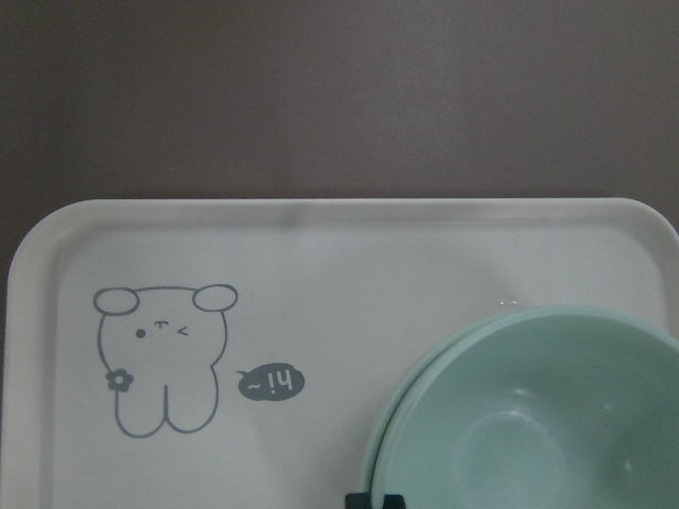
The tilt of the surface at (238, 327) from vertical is 90 degrees.
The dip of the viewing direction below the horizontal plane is 78 degrees.
